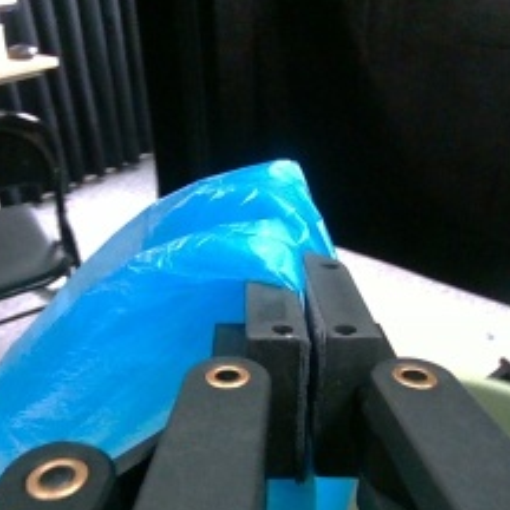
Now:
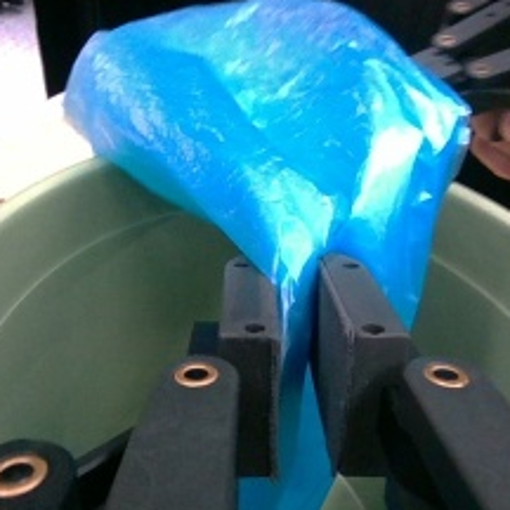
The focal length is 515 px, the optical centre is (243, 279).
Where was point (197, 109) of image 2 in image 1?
hidden
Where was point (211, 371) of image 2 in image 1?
on the gripper
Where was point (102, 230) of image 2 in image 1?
hidden
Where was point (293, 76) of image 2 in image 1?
hidden
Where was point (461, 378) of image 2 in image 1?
on the gripper
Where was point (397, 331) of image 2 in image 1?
on the gripper
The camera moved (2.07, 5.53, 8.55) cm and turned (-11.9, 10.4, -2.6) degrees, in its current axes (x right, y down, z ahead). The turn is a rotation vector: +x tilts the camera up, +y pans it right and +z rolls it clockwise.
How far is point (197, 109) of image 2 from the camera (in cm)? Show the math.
Same point in image 1: hidden, so can't triangulate
Depth: about 13.8 cm
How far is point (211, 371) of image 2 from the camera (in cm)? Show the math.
Same point in image 1: it moves with the camera, so can't triangulate
Depth: about 7.2 cm
